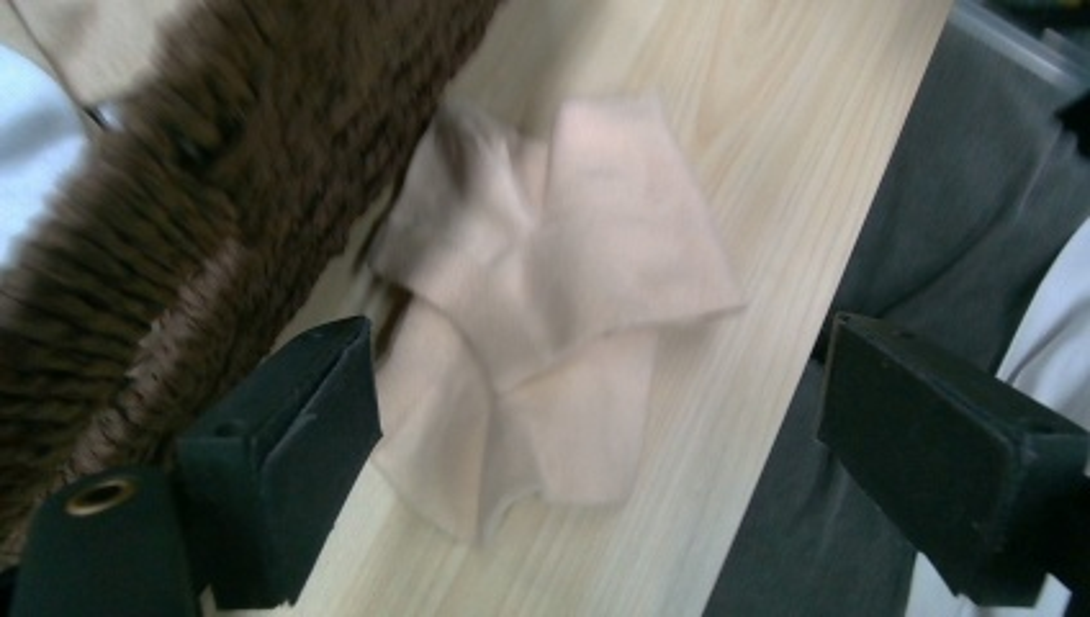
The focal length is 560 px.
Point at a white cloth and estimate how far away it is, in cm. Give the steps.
Pixel: (551, 248)
Edge pixels: (405, 321), (701, 317)
Size in the image = √((701 - 405)² + (321 - 317)²) = 296 px
Physical size ≈ 9.9 cm
Distance from the camera = focal length · physical size / size in the image = 560 · 9.9 / 296 = 18.7 cm
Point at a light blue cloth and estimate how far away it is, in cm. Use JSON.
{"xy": [42, 137], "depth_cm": 14.9}
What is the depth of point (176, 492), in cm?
6.2
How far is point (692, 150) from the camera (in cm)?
20.5
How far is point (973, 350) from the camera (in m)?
0.287
